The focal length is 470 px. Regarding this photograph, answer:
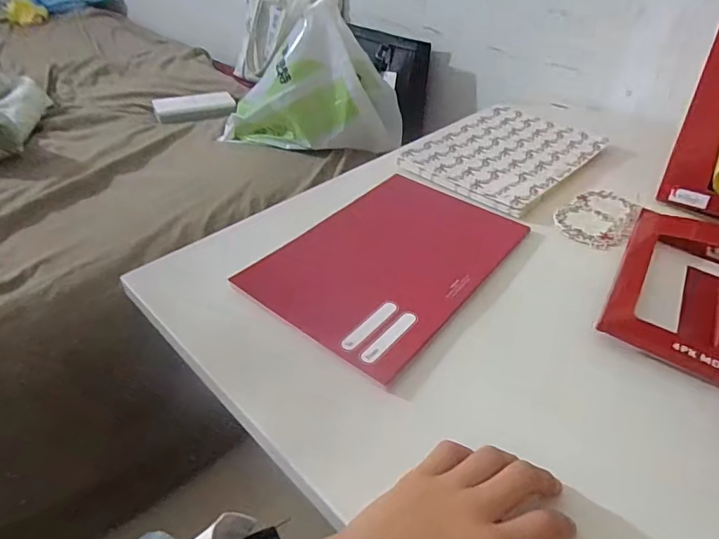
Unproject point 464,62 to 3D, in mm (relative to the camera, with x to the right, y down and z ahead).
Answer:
(205, -404, 910)

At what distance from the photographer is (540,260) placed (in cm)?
45.2

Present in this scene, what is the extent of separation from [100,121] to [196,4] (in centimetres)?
87.7

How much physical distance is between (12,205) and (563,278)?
0.80m

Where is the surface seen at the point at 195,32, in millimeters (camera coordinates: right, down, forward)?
(-568, -821, 1611)

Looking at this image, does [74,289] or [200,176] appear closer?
[74,289]

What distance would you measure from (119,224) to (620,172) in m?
0.69

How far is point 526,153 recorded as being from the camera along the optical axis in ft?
2.04

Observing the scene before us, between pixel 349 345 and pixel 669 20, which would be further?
pixel 669 20

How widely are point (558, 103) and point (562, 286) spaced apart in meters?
0.49

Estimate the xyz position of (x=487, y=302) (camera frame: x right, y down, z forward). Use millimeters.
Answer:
(111, 28, 404)

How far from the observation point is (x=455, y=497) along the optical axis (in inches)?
9.52

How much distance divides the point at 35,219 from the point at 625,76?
3.086 ft

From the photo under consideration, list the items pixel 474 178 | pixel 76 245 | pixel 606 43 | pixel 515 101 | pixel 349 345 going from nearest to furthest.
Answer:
1. pixel 349 345
2. pixel 474 178
3. pixel 76 245
4. pixel 606 43
5. pixel 515 101

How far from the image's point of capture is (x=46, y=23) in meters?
1.44

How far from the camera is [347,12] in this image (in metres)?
1.03

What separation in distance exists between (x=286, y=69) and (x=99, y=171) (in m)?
0.36

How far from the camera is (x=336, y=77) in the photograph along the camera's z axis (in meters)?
0.77

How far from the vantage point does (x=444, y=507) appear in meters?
0.24

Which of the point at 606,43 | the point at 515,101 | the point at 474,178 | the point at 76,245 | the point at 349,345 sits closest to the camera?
the point at 349,345

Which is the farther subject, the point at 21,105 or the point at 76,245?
the point at 21,105

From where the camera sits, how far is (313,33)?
0.75m

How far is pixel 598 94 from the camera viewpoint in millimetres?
761
